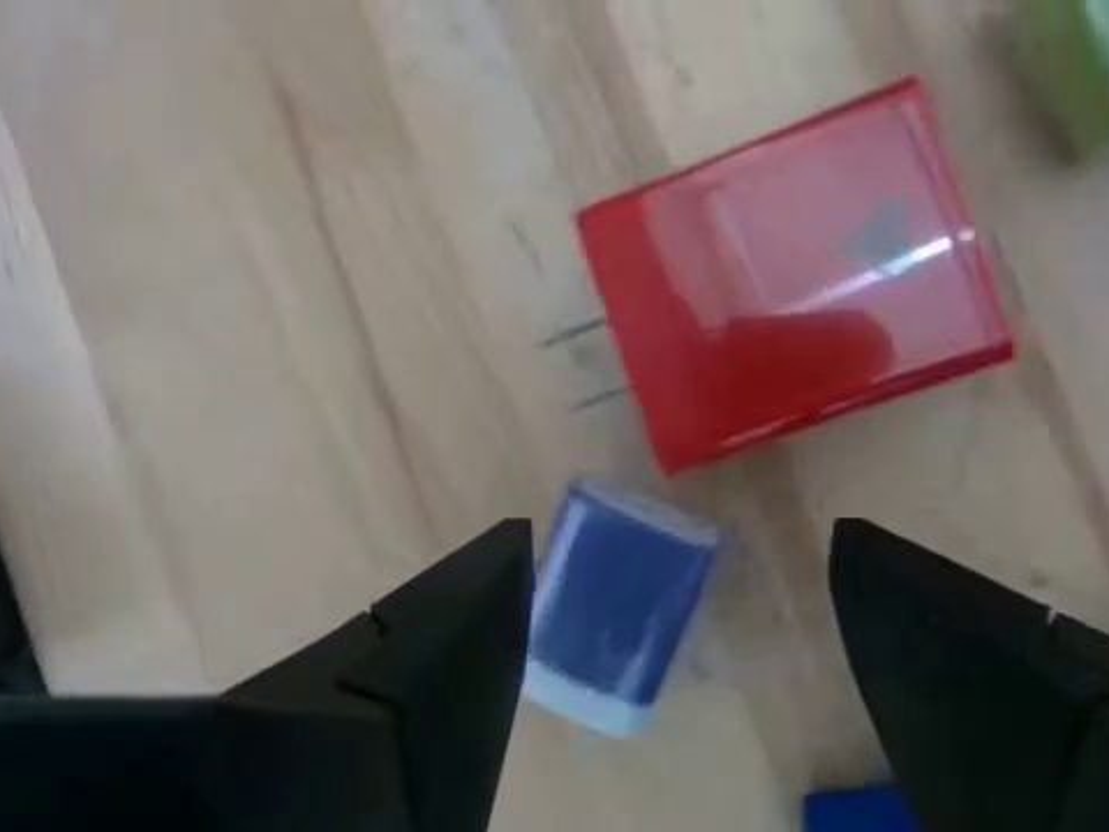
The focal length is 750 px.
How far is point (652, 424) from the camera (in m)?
0.112
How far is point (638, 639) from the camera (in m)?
0.116
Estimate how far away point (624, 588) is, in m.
0.116
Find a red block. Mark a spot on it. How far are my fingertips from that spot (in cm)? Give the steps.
Where the fingertips would meet: at (681, 548), depth ≈ 10.9 cm
Red block: at (793, 266), depth ≈ 10.6 cm
Ahead = object depth - fingertip depth = 10.6 - 10.9 = -0.3 cm
Right of the fingertips ≈ 1.6 cm
Down from the fingertips ≈ -4.0 cm
Straight-line distance = sqrt(ahead^2 + right^2 + down^2) = sqrt((-0.3)^2 + 1.6^2 + (-4.0)^2) = 4.3 cm
